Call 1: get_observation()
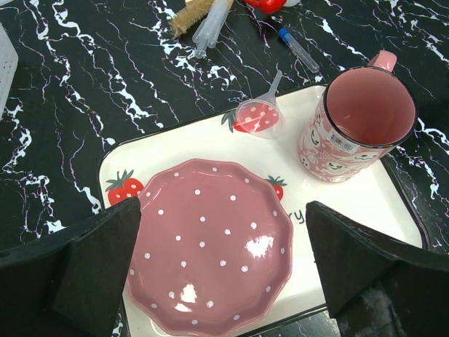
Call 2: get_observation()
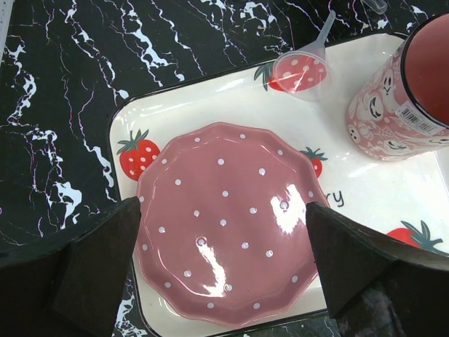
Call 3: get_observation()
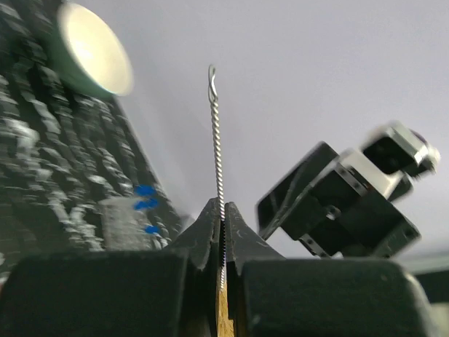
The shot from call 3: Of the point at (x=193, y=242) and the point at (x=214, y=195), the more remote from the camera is the point at (x=214, y=195).
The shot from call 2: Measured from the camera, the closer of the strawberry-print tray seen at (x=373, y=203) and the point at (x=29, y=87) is the strawberry-print tray seen at (x=373, y=203).
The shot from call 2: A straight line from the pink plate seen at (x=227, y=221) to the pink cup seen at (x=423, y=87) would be 0.227 meters long.
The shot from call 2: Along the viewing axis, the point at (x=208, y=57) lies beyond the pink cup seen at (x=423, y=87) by 0.071 meters.
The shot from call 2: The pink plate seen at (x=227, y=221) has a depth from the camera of 0.289 meters.
